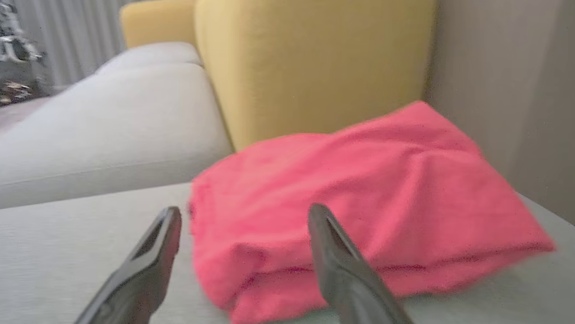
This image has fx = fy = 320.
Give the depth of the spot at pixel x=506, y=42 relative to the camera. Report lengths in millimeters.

445 millimeters

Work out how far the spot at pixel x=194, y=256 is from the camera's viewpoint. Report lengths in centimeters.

20.6 centimeters

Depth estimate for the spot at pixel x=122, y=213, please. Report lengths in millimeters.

308 millimeters

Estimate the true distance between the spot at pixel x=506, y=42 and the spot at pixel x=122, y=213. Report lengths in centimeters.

50.8 centimeters

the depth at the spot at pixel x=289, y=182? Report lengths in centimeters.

23.6 centimeters

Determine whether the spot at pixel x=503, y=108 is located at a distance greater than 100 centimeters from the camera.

No

